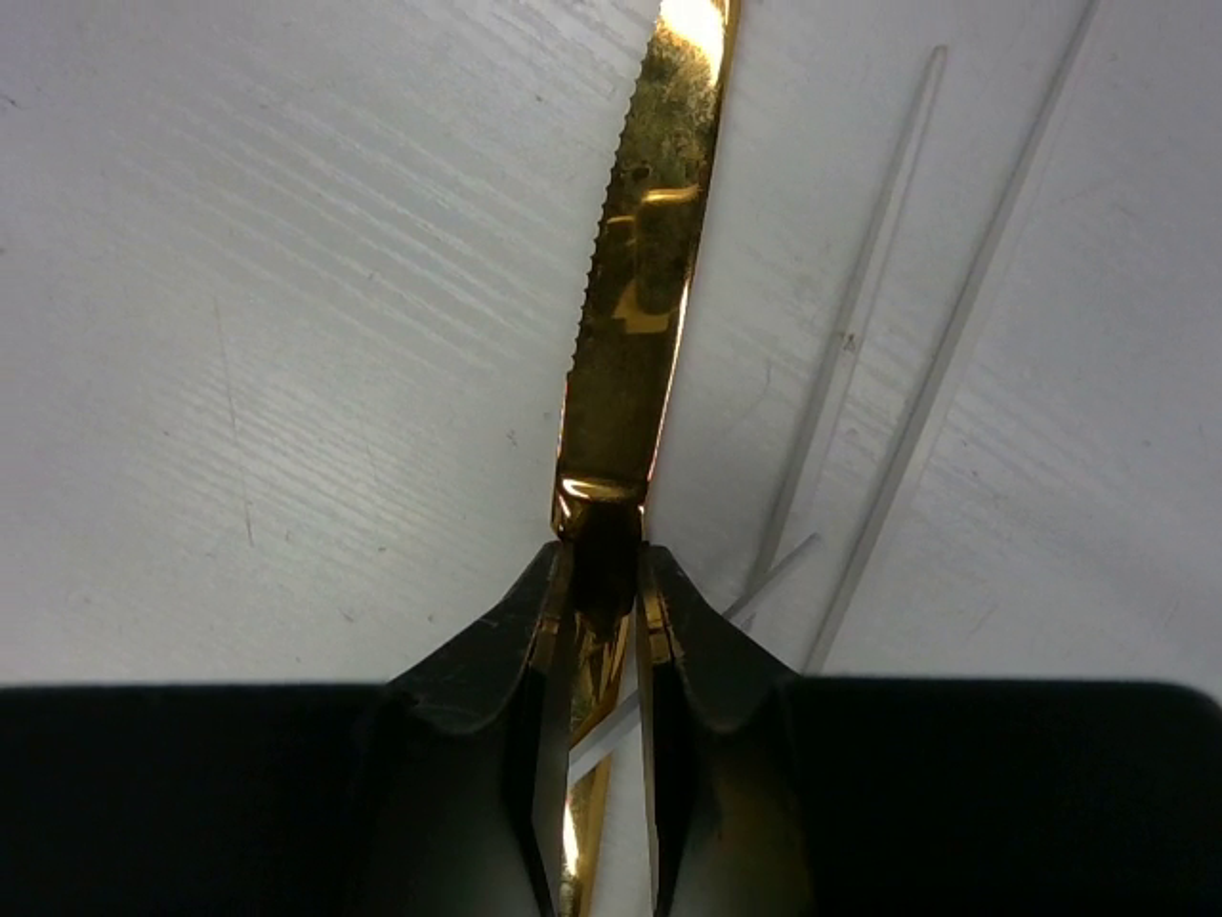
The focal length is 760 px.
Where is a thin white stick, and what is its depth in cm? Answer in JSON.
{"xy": [812, 440], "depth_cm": 14.5}
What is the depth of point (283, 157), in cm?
13.3
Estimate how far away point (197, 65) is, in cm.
12.9
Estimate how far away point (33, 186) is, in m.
0.134
